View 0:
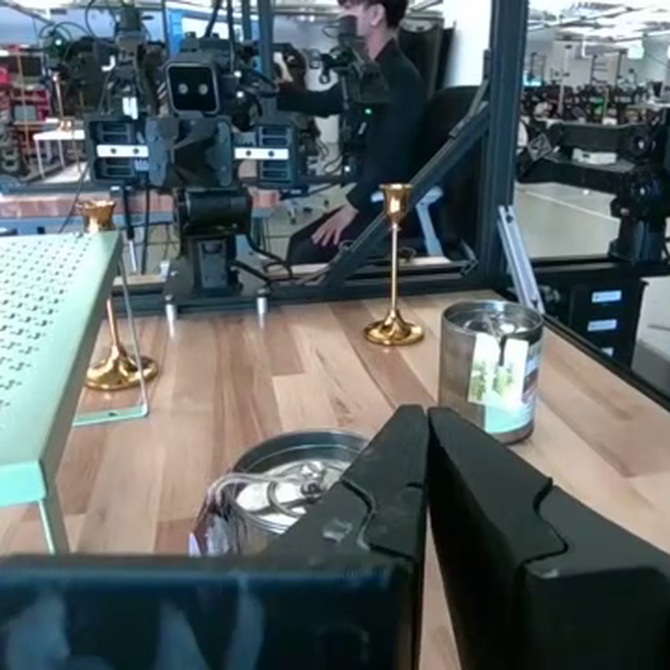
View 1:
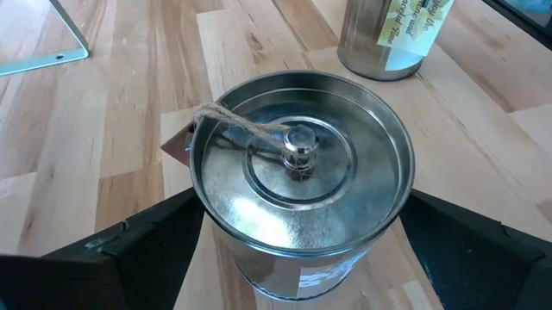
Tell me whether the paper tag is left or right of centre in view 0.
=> Right.
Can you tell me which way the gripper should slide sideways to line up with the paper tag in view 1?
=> Right.
